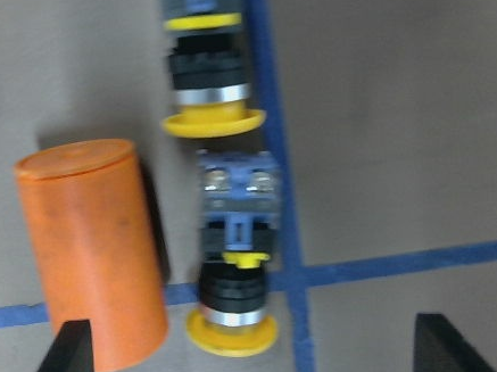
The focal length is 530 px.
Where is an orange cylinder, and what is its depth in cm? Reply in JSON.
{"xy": [82, 189], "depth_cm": 18.6}
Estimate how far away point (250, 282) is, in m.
0.211
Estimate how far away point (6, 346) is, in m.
0.241
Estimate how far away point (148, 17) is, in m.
0.216
